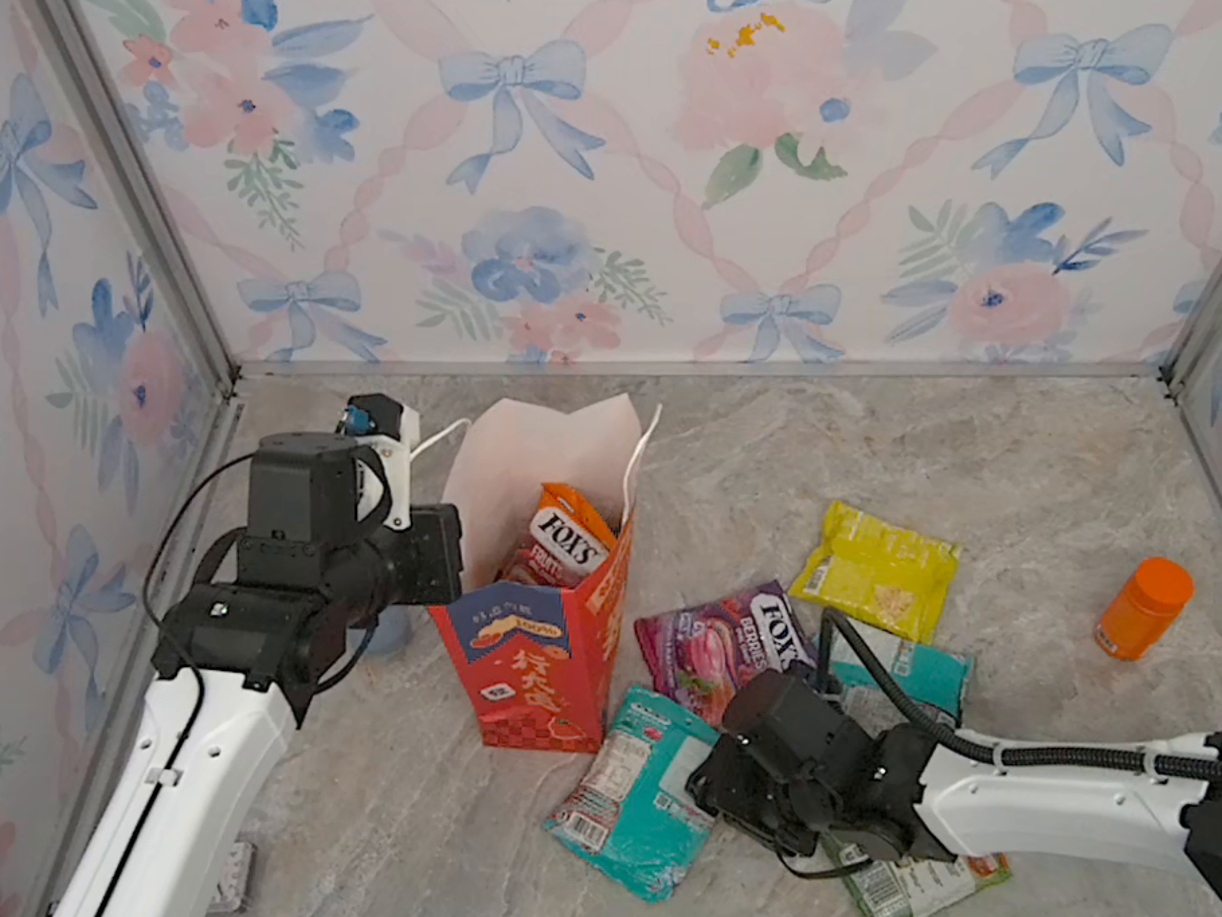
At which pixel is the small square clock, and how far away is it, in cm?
(228, 894), 81.5 cm
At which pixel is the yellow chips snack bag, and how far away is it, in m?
(865, 569), 1.009 m
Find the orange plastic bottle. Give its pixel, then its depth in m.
(1154, 594), 0.915 m
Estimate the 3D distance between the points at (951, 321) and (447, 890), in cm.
85.1
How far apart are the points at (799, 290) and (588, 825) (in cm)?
65.4
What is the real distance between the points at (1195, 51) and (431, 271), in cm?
81.7
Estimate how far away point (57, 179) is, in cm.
93.1
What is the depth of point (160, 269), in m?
1.102
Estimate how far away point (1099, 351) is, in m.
1.253
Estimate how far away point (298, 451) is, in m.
0.578
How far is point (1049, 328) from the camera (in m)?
1.227
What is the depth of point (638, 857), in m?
0.836
